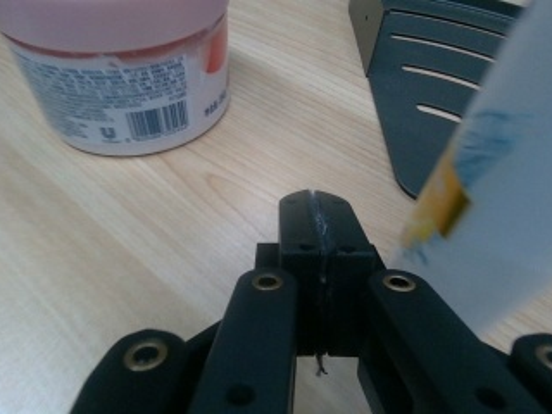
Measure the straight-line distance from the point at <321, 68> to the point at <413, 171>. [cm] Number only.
9.5
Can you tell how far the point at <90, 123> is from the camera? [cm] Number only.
15.3
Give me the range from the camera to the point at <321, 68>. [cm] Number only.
22.9
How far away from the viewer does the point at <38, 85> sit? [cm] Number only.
14.8
